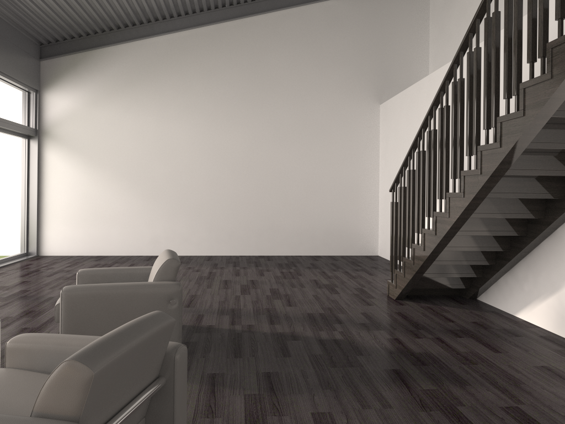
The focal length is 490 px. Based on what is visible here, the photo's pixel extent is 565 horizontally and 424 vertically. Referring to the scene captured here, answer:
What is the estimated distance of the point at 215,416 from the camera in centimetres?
265

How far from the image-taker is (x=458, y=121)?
13.3 ft

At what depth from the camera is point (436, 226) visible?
4503mm

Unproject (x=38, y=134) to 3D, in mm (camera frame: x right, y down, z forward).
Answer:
(-4554, -1083, 9119)

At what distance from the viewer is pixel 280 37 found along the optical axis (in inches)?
377

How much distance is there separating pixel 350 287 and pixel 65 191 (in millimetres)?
5840

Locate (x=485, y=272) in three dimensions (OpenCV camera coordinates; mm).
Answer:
(2216, 865, 5329)

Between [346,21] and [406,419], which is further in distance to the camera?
[346,21]

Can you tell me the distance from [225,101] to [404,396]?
24.3 ft

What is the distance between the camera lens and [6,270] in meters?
7.39

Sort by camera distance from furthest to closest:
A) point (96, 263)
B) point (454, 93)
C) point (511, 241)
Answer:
1. point (96, 263)
2. point (511, 241)
3. point (454, 93)

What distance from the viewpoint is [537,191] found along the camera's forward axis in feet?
13.2

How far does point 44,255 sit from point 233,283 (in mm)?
4599

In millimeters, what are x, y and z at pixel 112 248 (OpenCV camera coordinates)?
(-3228, 1055, 9273)

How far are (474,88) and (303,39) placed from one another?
6297mm

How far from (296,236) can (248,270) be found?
2135 mm

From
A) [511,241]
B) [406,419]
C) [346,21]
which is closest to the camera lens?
[406,419]

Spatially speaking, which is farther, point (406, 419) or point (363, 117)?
point (363, 117)

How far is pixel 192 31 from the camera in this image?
9408 mm

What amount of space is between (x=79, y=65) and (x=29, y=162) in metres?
2.03

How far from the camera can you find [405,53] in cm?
980

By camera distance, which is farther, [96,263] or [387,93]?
[387,93]

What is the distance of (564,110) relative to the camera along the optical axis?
316 cm
